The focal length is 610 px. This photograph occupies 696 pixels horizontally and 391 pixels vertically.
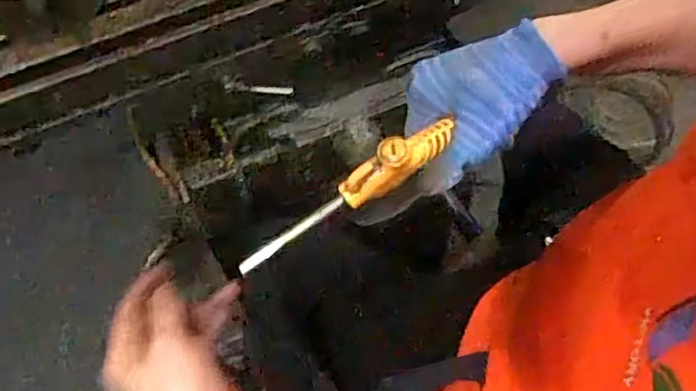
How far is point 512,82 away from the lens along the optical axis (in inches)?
15.00

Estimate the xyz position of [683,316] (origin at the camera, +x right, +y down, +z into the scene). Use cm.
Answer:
(11.7, 4.2, 21.1)

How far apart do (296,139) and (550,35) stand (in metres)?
0.356

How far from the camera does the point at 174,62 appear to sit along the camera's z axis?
1.879 feet

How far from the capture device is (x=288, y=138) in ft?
2.323

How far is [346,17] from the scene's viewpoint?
24.41 inches

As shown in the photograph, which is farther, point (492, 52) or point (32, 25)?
point (32, 25)

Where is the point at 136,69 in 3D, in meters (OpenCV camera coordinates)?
(-0.195, -0.116, 0.560)

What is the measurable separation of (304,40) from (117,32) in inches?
7.06

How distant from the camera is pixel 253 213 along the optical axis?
0.755 m

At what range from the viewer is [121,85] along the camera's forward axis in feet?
1.857

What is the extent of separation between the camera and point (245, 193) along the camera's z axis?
29.20 inches

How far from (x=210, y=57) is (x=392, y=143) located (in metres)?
0.287

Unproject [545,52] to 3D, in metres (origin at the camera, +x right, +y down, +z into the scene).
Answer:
(0.128, -0.093, 0.393)

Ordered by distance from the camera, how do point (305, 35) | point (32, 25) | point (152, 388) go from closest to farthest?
point (152, 388) < point (32, 25) < point (305, 35)

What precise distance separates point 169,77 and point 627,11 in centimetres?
40.1

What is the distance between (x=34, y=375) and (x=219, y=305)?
1107 millimetres

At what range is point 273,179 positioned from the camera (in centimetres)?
73.9

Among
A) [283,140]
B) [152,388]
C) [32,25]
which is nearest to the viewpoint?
[152,388]

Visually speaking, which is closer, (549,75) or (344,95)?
(549,75)

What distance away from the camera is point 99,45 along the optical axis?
1.801ft

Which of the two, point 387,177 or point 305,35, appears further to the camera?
point 305,35

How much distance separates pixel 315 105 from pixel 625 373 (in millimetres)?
515
